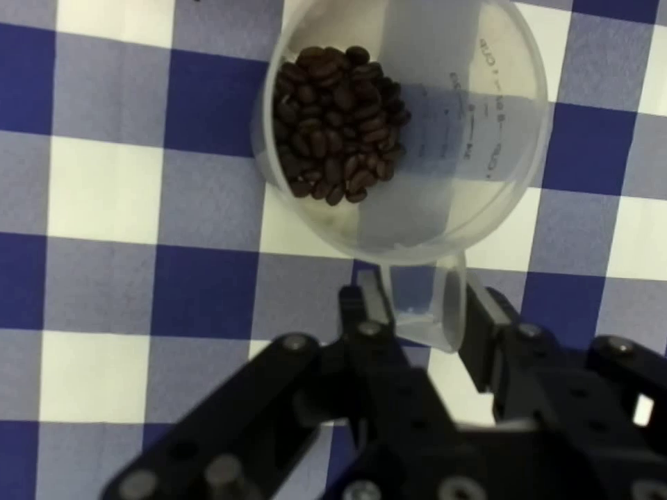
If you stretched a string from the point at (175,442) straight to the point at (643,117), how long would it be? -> ~26.0 cm
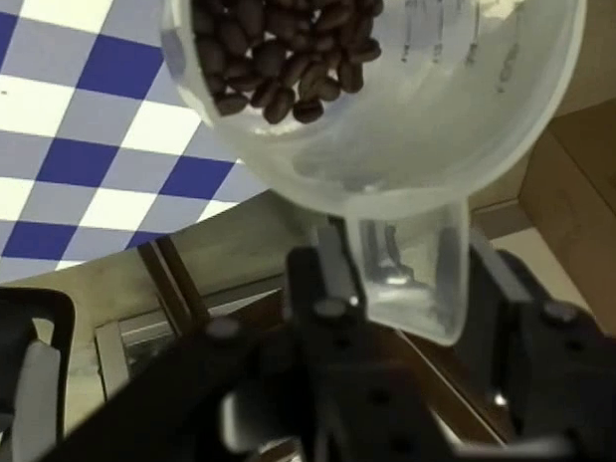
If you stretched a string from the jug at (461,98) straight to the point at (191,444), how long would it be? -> ~11.4 cm
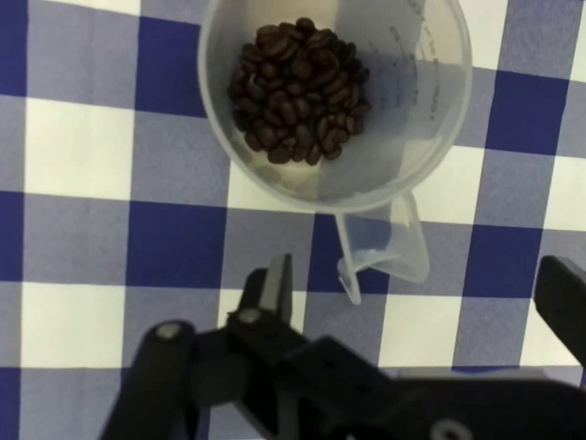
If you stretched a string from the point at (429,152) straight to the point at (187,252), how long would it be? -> ~12.9 cm
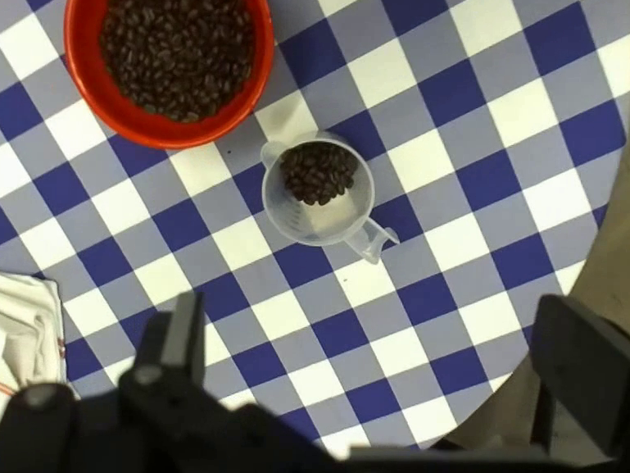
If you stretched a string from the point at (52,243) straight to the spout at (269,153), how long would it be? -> ~23.2 cm
